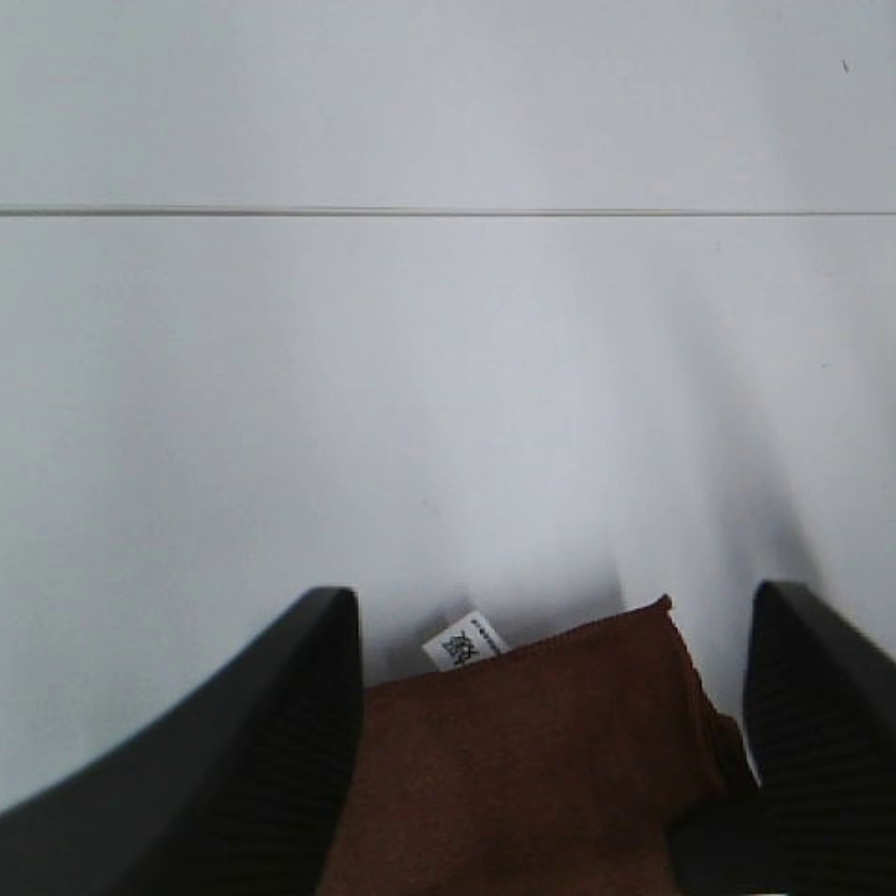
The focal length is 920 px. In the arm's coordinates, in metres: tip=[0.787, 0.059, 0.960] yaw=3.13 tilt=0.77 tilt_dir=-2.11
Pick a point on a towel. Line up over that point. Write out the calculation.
Towel: at (521, 766)
Spot straight below the gripper: (240, 663)
Gap right in the image ≈ 0.087 m
Gap up in the image ≈ -0.033 m
Image right, in the arm's axes = (cos(yaw), sin(yaw)) = (cos(3.13), sin(3.13)) = (-1.000, 0.012)
Image up, in the arm's axes = (-sin(yaw), cos(yaw)) = (-0.012, -1.000)
Move = gap right * image right + gap up * image up = 0.087 * (-1.000, 0.012) + (-0.033) * (-0.012, -1.000) = (-0.087, 0.034) m
Goal = tip + move = (0.787, 0.059) + (-0.087, 0.034) = (0.700, 0.093) m
Length of the move = sqrt((-0.087)^2 + 0.034^2) = 0.093 m
Lined up before the move (within 0.02 m)? 0.093 >= 0.02, so no
